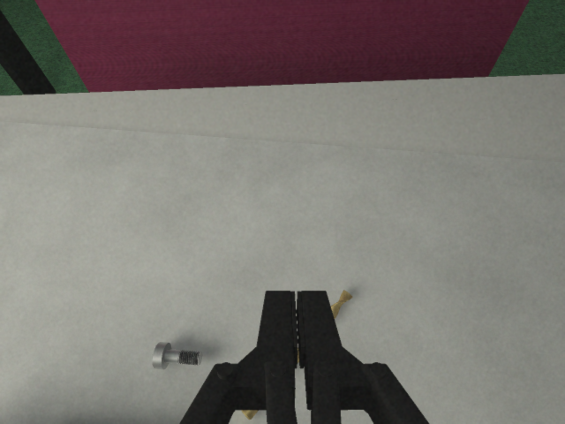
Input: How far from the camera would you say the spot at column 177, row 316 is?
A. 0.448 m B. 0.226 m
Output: B.
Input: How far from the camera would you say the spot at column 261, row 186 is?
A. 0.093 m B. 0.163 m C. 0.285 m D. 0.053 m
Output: C.
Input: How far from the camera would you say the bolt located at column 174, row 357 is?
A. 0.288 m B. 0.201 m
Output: B.
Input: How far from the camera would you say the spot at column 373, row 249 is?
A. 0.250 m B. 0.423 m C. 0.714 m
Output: A.
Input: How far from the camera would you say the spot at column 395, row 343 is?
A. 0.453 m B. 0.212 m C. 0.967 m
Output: B.
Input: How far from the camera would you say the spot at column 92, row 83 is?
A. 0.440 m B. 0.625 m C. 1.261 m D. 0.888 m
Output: B.
